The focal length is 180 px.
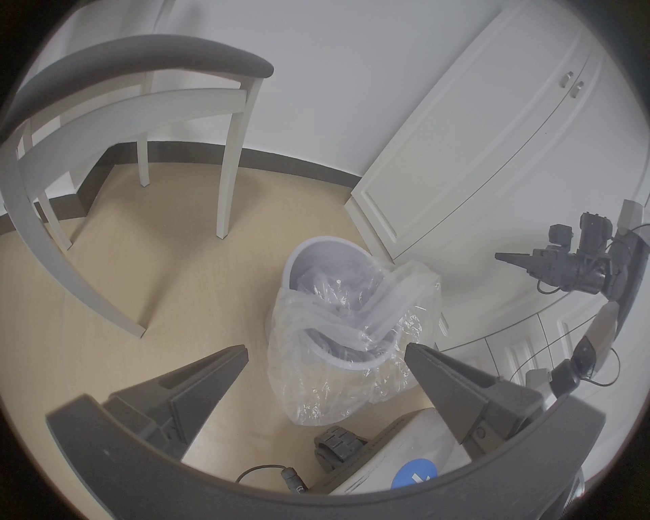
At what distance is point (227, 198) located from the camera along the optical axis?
373 mm

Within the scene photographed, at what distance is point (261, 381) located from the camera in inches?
12.97

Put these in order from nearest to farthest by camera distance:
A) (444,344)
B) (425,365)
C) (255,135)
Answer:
1. (425,365)
2. (444,344)
3. (255,135)

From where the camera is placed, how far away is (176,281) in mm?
346

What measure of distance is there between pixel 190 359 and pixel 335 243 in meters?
0.390

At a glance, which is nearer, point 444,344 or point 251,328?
point 251,328

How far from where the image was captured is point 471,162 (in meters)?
0.397

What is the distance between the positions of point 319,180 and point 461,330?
38.08 inches

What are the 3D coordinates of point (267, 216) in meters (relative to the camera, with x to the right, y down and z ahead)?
(-0.204, -0.158, 0.605)

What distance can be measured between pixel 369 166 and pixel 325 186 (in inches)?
12.67

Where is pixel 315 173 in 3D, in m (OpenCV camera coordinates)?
(-0.050, -0.470, 0.883)

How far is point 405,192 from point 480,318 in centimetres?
51.4

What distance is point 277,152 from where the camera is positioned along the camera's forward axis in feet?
2.309

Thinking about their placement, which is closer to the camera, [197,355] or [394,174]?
[197,355]

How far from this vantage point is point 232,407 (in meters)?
0.268

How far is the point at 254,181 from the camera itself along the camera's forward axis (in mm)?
677

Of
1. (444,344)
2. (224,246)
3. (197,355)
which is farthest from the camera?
(444,344)

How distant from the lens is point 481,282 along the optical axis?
0.422m

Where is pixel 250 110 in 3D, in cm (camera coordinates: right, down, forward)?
(-13.0, -26.4, 23.4)

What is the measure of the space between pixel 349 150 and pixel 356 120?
0.547 feet

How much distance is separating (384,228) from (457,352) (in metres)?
0.553

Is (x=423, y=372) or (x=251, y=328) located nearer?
(x=423, y=372)

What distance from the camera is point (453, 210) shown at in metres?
0.471
